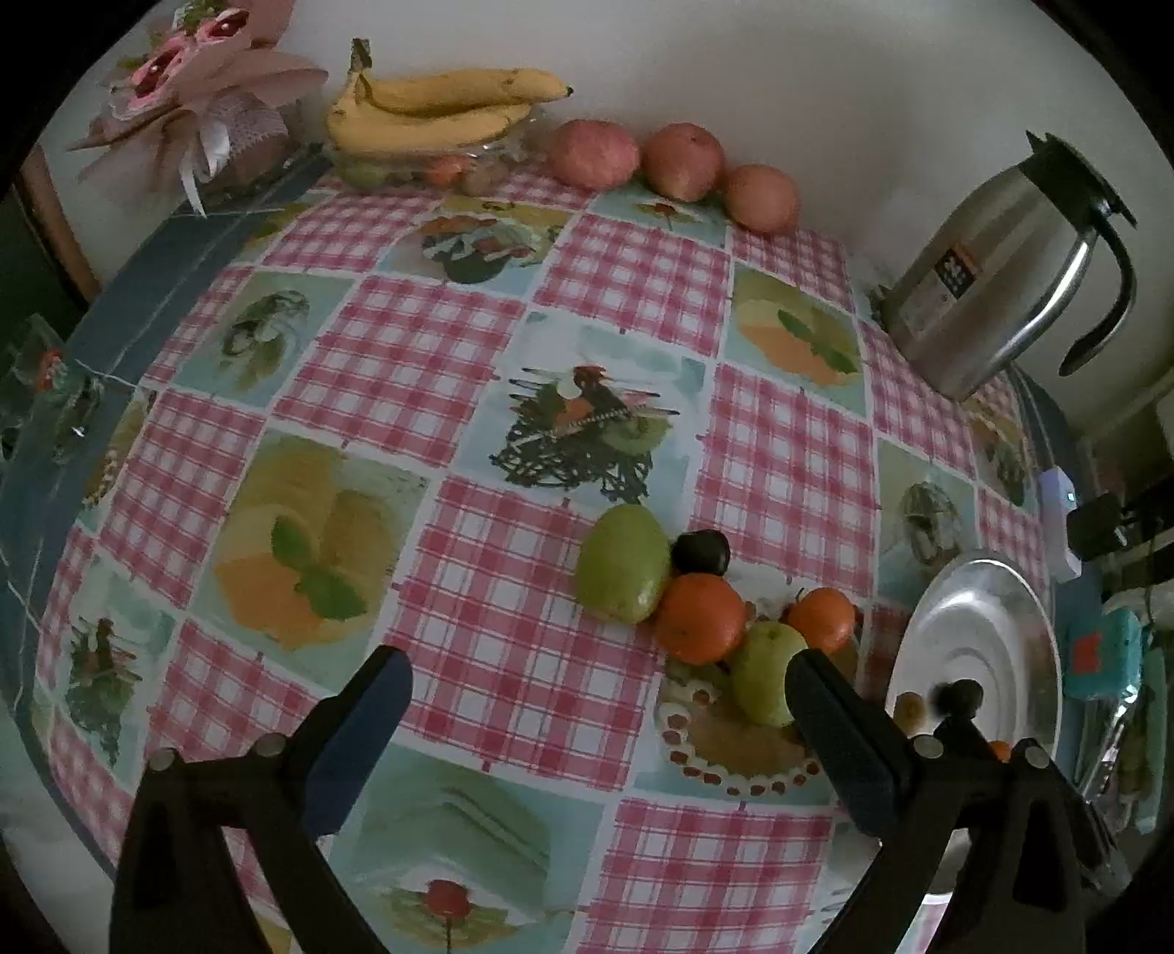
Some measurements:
### width of the green fruit at (621, 574) less than 6 cm? (yes/no)
Yes.

### What is the camera-frame offset (left/right, up/down, forward/back) of the green fruit at (621, 574) relative to the orange at (698, 621)?
Left: 3.1 cm, up: 1.9 cm, forward: 0.2 cm.

